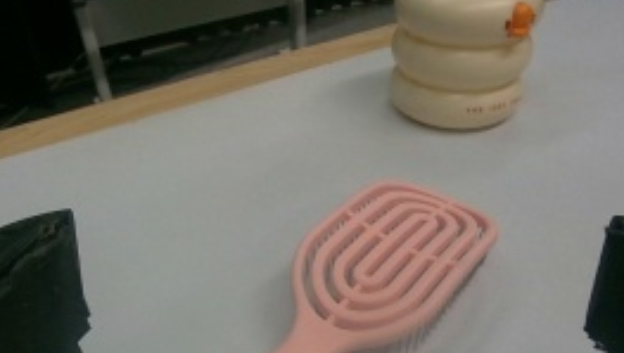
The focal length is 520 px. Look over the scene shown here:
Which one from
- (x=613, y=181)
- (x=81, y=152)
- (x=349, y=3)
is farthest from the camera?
(x=349, y=3)

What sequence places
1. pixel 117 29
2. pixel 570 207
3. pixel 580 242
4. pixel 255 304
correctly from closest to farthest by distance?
pixel 255 304 < pixel 580 242 < pixel 570 207 < pixel 117 29

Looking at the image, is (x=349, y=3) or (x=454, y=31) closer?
(x=454, y=31)

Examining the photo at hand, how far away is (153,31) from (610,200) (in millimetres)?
1635

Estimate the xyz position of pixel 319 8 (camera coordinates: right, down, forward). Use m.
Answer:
(0.029, -0.781, 2.469)

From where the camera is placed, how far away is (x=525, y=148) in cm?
37.9

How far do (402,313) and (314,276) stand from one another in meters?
0.043

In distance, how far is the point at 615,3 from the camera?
2.073 ft

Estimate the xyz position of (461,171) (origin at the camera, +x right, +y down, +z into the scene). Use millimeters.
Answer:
(101, -3, 356)

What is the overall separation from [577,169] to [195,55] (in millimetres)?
1982

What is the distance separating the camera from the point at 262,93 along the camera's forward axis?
466mm

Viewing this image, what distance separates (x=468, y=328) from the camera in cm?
24.6

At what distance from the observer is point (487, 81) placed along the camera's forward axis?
0.374m

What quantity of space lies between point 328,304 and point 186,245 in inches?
4.44

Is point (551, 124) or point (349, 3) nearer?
point (551, 124)

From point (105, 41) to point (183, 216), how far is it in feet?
4.973

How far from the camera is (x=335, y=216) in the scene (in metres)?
0.257

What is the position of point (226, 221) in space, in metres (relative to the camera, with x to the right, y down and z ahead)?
(-0.053, 0.028, 0.316)

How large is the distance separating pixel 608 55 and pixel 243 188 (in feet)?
1.270

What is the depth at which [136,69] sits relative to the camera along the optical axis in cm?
206.5

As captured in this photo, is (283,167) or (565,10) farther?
(565,10)

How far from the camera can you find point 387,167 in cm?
36.2

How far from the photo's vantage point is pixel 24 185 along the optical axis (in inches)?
13.91
